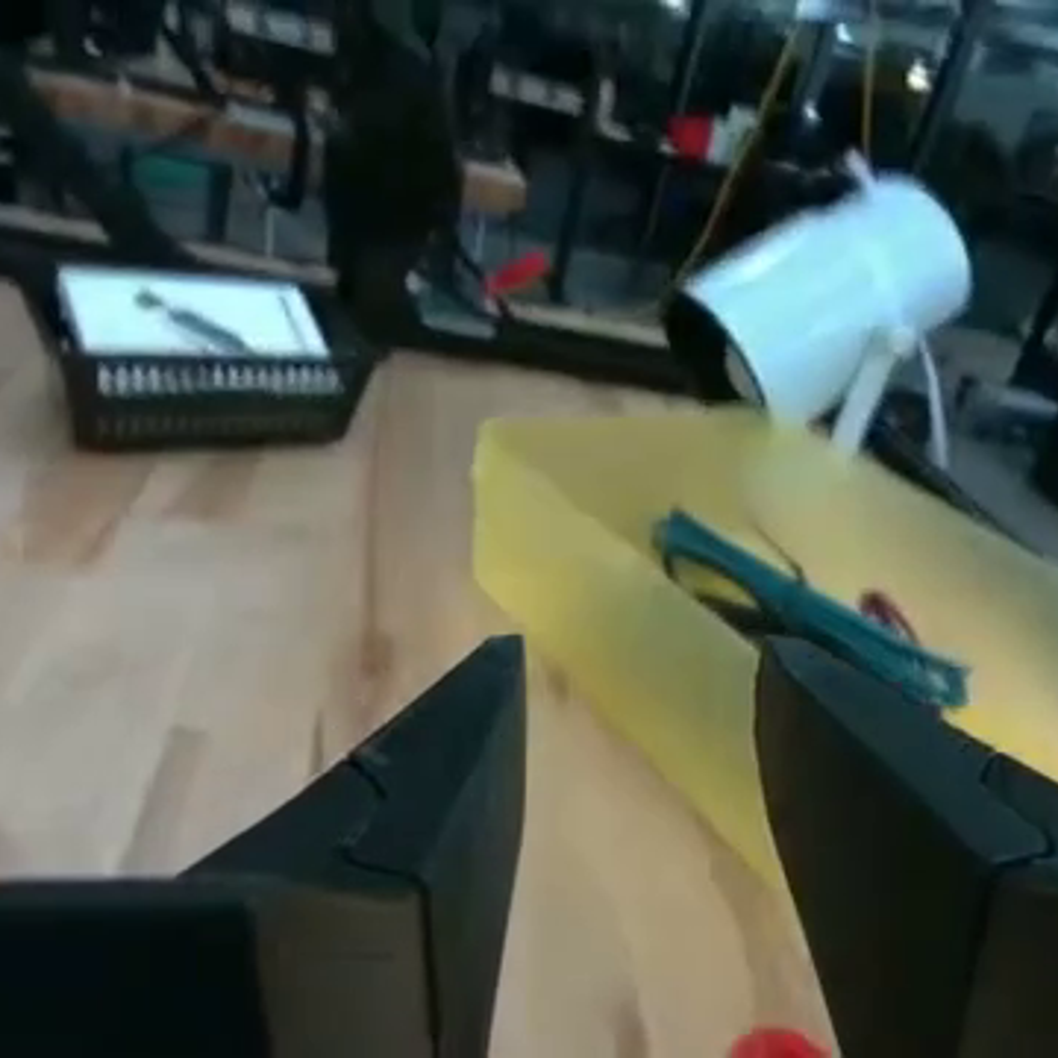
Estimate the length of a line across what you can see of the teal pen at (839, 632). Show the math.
Actual size ≈ 16.1 cm
Edges: (652, 528), (966, 703)
Apparent size = √((966 − 652)² + (703 − 528)²) = 359 px
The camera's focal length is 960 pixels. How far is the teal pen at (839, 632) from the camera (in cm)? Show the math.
Distance from the camera = focal length × actual size ÷ apparent size = 960 × 16.1 ÷ 359 = 43.1 cm
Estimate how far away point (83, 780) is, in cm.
26.3
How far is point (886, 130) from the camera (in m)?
4.289
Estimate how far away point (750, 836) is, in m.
0.287
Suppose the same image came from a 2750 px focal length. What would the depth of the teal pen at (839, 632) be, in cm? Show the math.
Distance from the camera = focal length × actual size ÷ apparent size = 2750 × 16.1 ÷ 359 = 123.3 cm
